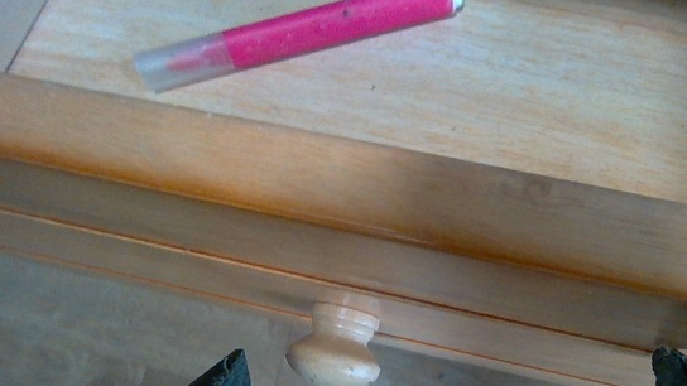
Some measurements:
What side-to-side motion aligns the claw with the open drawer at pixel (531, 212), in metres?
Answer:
Right: 0.010m
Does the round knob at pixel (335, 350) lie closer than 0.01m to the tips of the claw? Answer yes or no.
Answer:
No
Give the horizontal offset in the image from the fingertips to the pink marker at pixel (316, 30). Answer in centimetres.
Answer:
Left: 3.8cm
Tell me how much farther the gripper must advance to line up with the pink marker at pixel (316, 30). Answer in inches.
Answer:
Approx. 4.3in
